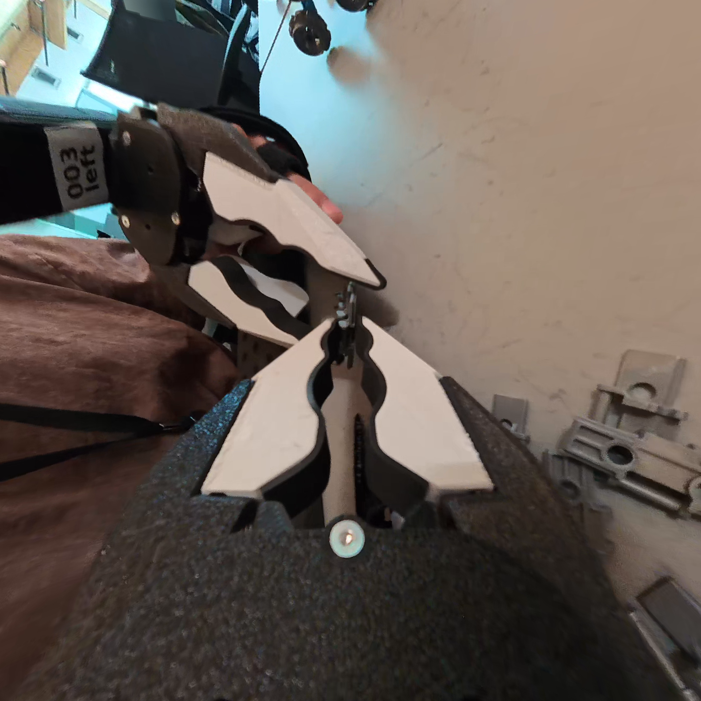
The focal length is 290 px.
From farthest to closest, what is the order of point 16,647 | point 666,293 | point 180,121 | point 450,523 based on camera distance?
point 16,647, point 180,121, point 666,293, point 450,523

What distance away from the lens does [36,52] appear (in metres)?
4.438

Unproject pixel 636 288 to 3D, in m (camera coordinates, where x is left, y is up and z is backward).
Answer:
(-0.084, 0.018, -0.087)

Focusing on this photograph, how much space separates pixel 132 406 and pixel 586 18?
377mm

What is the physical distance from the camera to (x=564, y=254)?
0.103 meters

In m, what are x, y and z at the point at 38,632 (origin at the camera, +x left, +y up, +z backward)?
(0.191, -0.172, -0.180)

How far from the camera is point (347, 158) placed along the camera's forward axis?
230 millimetres

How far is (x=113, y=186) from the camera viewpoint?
0.543 ft

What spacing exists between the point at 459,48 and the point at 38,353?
14.23 inches

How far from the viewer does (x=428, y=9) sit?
0.183 meters

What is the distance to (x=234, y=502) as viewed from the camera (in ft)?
0.200

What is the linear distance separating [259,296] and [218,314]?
0.091ft

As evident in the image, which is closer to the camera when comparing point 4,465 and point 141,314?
point 4,465

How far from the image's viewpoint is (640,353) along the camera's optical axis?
0.082m

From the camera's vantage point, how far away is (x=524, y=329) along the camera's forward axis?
4.30 inches

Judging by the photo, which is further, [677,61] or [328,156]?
[328,156]

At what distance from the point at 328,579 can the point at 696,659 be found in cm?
8.7
